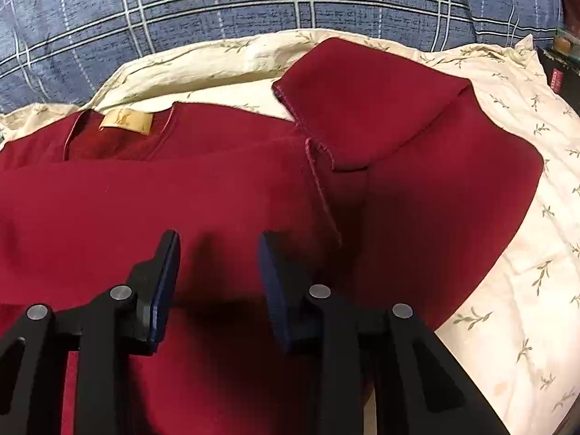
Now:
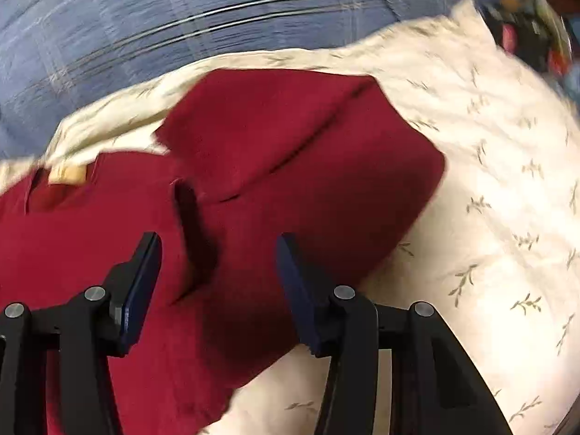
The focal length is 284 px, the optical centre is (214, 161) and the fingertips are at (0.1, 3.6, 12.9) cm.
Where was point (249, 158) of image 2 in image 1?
[376, 132]
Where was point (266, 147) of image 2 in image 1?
[392, 124]
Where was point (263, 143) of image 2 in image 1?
[389, 120]
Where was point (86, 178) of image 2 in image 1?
[151, 129]
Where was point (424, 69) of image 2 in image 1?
[500, 88]
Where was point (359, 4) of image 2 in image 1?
[451, 17]
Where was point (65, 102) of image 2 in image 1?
[133, 44]
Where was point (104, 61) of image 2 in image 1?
[194, 6]
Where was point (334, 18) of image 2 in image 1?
[428, 23]
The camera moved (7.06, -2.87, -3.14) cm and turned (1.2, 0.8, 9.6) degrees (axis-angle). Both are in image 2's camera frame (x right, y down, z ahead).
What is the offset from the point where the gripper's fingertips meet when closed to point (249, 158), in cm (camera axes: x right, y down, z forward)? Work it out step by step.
Match in image 1: (376, 132)
Lens distortion: too large to triangulate
Depth by eye ≈ 18.9 cm
Right of the camera = (x − centre x) × depth / focal length = (249 − 214) × 18.9 / 284 = 2.3 cm
Down from the camera = (y − centre y) × depth / focal length = (158 − 161) × 18.9 / 284 = -0.2 cm
From the fingertips = (right, down, depth) − fingertips = (2.3, -0.2, 18.9) − (0.1, 3.6, 12.9) = (2.2, -3.8, 6.0) cm
Would the fingertips close on that exact spot? no
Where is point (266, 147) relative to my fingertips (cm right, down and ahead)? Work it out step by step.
Match in image 1: (392, 124)
Lens distortion: too large to triangulate
Depth by eye ≈ 18.9 cm
Right of the camera = (x − centre x) × depth / focal length = (266 − 214) × 18.9 / 284 = 3.5 cm
Down from the camera = (y − centre y) × depth / focal length = (147 − 161) × 18.9 / 284 = -0.9 cm
From the fingertips = (right, down, depth) − fingertips = (3.5, -0.9, 18.9) − (0.1, 3.6, 12.9) = (3.4, -4.5, 6.0) cm
Would the fingertips close on that exact spot? no
